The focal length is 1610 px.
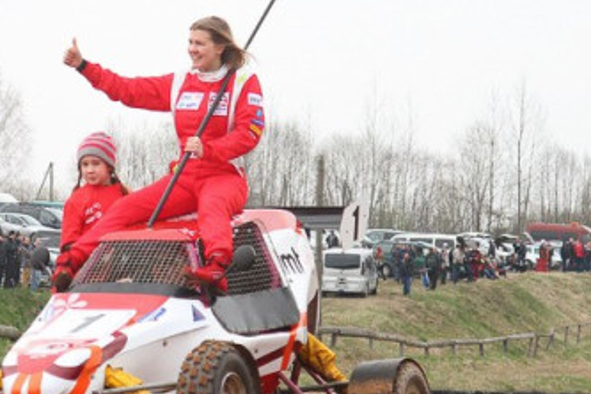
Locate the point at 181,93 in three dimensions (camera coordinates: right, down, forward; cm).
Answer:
(-84, -77, 1190)

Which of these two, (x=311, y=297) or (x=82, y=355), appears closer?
(x=82, y=355)

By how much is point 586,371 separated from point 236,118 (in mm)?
26261

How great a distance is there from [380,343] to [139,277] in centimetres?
2474

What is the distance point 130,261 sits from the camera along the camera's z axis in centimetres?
1125

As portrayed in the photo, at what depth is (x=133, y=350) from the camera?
10403mm

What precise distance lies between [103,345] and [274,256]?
86.3 inches

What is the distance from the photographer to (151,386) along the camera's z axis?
404 inches

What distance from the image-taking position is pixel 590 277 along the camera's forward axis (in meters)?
62.7

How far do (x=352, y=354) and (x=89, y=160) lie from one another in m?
19.9

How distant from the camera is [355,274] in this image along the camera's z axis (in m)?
46.1

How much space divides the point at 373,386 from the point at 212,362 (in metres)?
2.46

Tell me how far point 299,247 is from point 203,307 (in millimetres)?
1841

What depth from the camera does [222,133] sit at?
11737mm

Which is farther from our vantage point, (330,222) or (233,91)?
(330,222)

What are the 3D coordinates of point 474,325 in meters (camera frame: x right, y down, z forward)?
(5.05, 3.63, 46.78)

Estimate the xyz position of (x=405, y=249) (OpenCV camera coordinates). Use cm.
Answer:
(337, 160, 5044)

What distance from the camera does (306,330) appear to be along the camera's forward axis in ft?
41.1

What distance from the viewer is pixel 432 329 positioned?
143 feet

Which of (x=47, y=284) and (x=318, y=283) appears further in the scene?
(x=47, y=284)

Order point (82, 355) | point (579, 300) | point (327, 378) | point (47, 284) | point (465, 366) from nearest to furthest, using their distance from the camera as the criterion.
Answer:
point (82, 355)
point (327, 378)
point (465, 366)
point (47, 284)
point (579, 300)

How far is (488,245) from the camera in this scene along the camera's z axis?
6577 cm

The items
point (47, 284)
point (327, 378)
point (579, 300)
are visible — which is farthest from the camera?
point (579, 300)
